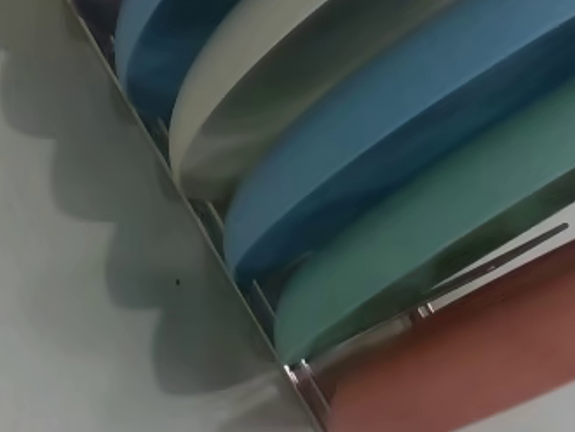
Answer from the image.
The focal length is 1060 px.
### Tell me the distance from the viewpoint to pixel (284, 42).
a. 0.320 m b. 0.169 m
a

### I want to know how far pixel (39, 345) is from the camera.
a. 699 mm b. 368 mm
b

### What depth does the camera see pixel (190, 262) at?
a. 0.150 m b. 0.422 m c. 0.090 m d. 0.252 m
b

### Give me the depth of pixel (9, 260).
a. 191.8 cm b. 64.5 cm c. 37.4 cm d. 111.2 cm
c

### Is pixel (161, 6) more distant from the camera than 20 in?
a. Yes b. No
b

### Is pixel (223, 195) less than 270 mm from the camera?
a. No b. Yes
a

